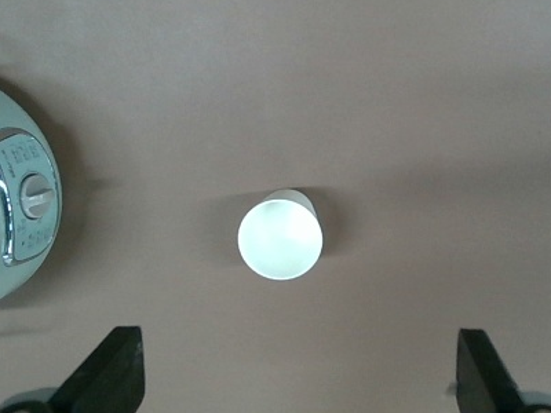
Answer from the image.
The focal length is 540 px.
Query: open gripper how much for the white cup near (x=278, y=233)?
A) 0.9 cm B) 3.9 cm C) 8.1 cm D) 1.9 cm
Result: C
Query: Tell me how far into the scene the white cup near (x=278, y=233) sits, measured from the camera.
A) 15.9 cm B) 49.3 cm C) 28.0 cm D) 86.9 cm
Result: B
